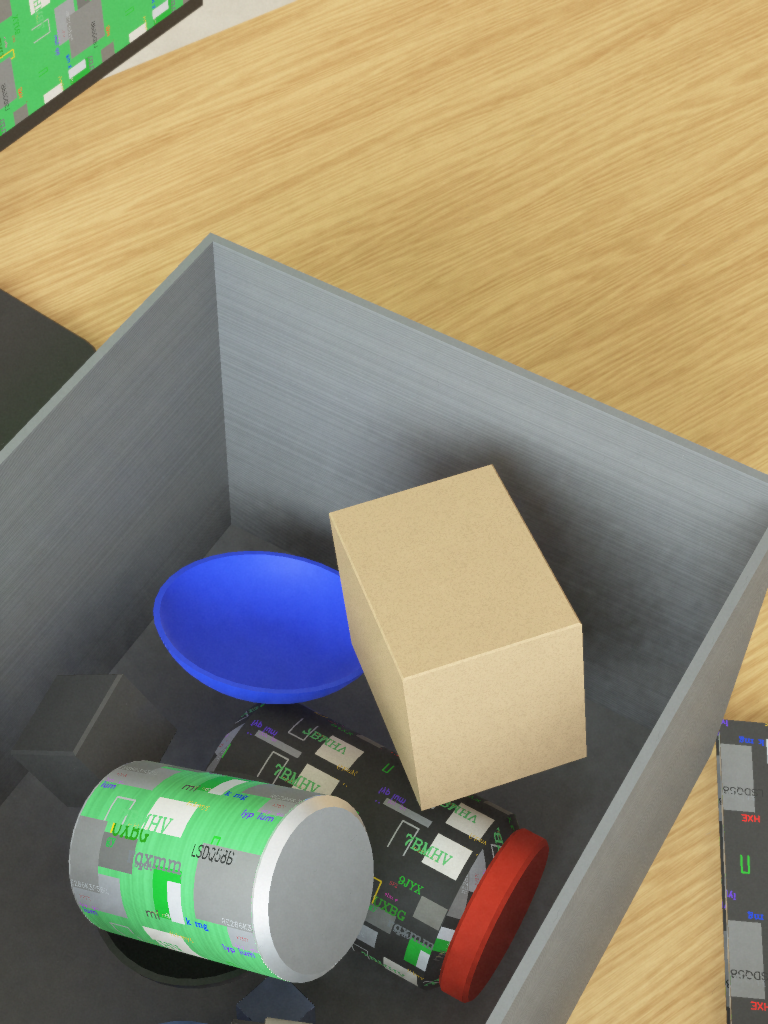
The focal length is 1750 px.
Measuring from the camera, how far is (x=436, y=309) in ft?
3.646

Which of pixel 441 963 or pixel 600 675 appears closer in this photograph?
pixel 441 963

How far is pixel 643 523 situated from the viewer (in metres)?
0.805

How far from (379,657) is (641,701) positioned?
0.214 m

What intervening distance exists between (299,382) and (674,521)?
0.660 feet

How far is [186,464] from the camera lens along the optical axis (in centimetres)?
90.7

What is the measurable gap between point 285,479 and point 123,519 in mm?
104

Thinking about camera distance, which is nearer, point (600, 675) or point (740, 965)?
point (740, 965)

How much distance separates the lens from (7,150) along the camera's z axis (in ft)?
3.918

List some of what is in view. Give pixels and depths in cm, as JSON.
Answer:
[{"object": "can", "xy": [223, 868], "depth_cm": 67.6}]

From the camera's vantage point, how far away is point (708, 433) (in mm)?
1053

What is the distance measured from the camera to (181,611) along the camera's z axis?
0.854 m

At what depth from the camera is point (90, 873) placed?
2.359 ft

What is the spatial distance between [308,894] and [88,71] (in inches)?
22.04

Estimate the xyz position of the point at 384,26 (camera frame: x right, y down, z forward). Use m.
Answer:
(0.000, -0.358, 1.292)

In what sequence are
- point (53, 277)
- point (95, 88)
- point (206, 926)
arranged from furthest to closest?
point (95, 88) → point (53, 277) → point (206, 926)

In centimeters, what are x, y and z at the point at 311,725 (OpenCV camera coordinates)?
(-3.4, 10.0, 81.8)

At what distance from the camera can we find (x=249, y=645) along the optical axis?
85.7 centimetres
